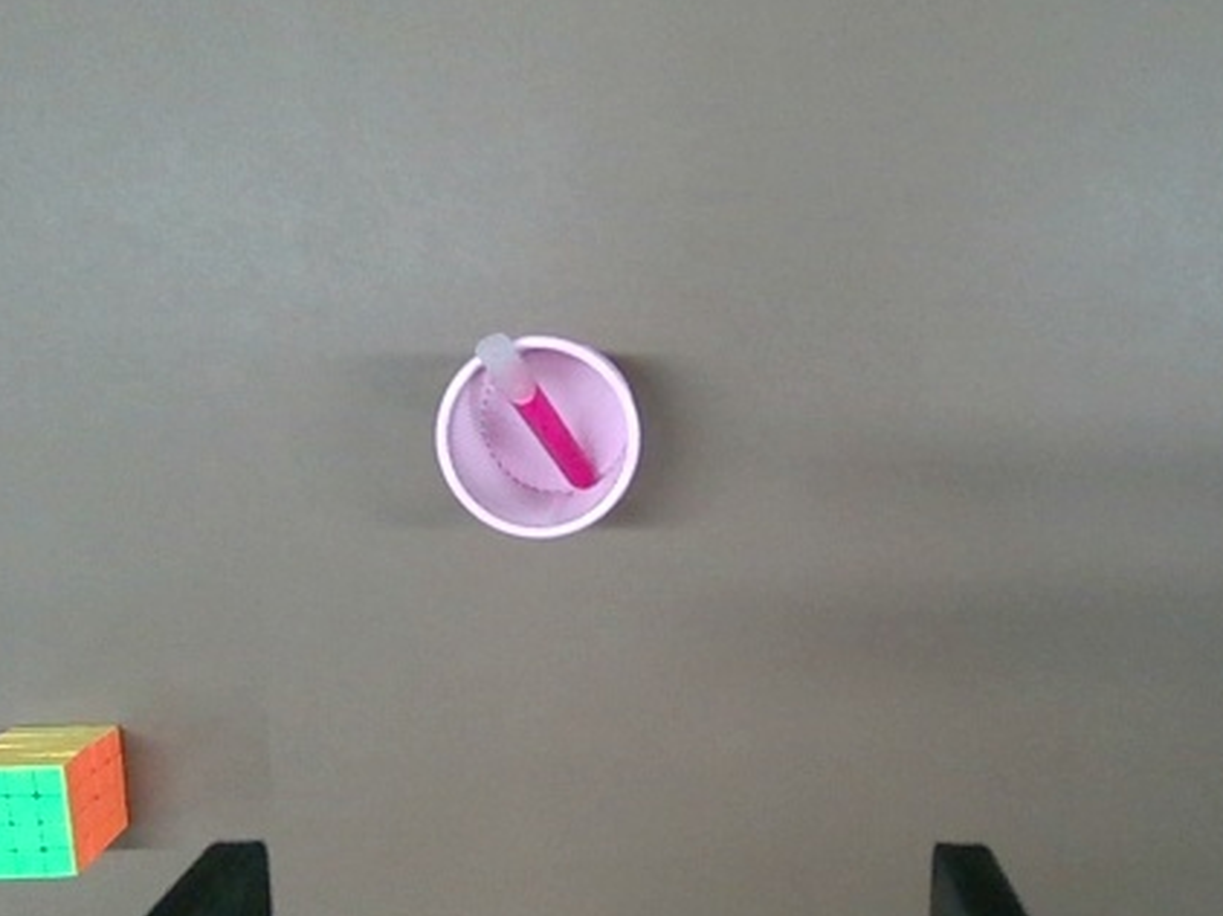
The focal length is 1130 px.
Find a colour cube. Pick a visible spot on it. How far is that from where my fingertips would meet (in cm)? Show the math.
Where the fingertips would meet: pixel (601, 912), depth ≈ 16.4 cm
Colour cube: pixel (36, 801), depth ≈ 56.1 cm
Ahead = object depth - fingertip depth = 56.1 - 16.4 = 39.7 cm
Right of the fingertips ≈ -31.0 cm
Down from the fingertips ≈ 9.6 cm
Total distance = sqrt(ahead^2 + right^2 + down^2) = sqrt(39.7^2 + (-31.0)^2 + 9.6^2) = 51.3 cm
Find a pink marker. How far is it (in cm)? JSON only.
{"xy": [511, 375], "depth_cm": 48.6}
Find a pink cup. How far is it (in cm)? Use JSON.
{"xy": [499, 473], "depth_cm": 58.1}
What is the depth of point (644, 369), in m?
0.59
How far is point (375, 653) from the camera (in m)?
0.61
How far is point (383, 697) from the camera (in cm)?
61.8
